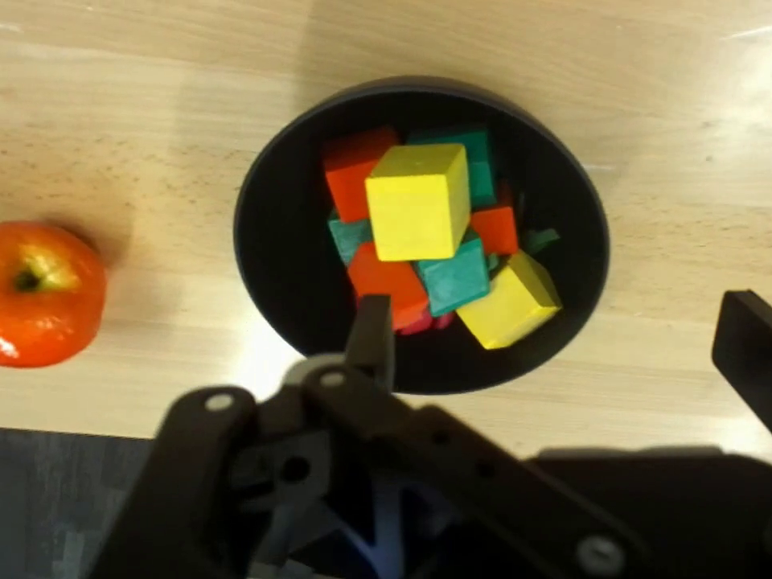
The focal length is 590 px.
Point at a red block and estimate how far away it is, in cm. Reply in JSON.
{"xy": [353, 177], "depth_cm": 25.7}
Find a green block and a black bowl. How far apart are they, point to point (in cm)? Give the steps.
Green block: at (455, 278), depth ≈ 26.5 cm
Black bowl: at (575, 264), depth ≈ 28.3 cm
Difference in the image plane ≈ 5.8 cm
Depth difference = 28.3 − 26.5 = 1.8 cm
Straight-line distance = √(difference in the image plane² + depth difference²) = √(5.8² + 1.8²) = 6.1 cm
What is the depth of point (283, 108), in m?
0.296
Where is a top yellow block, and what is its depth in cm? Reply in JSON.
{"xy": [416, 212], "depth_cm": 23.3}
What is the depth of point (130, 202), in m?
0.331
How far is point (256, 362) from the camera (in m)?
0.404
